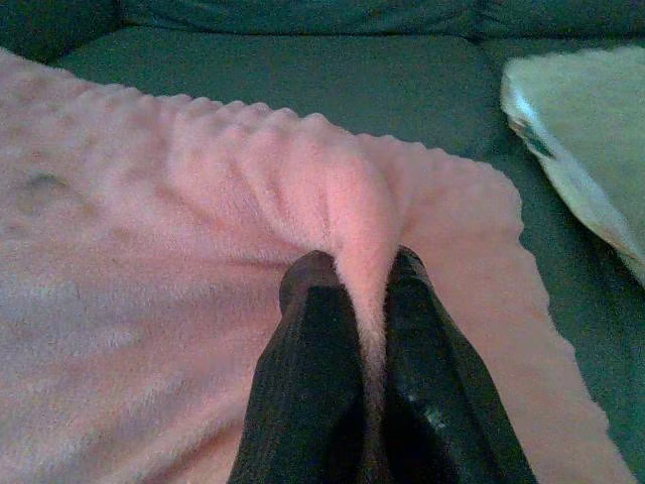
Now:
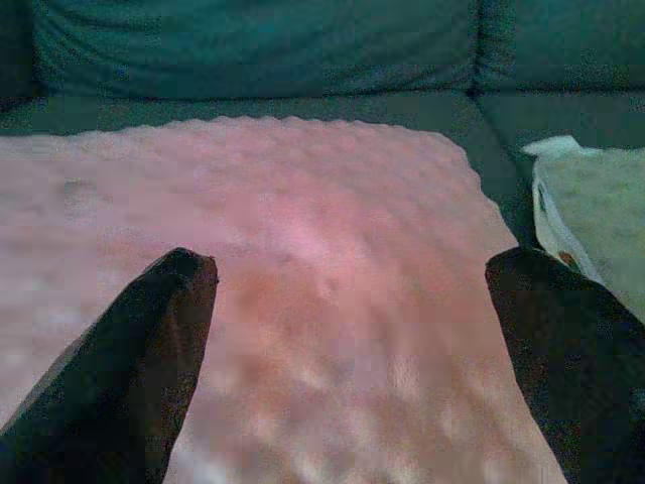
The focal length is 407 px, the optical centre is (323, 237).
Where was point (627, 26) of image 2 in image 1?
out of view
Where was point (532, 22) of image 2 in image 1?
out of view
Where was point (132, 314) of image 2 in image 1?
on the gripper
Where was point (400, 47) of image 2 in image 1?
out of view
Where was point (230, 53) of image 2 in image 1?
out of view
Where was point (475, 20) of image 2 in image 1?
out of view
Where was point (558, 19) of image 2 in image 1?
out of view
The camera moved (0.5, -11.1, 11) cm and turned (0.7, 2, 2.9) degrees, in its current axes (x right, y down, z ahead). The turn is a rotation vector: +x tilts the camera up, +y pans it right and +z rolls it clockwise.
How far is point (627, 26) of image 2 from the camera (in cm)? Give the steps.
Match in image 1: out of view, so can't triangulate
Depth ≈ 37.4 cm
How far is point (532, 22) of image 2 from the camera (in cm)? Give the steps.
Match in image 1: out of view, so can't triangulate
Depth ≈ 38.8 cm
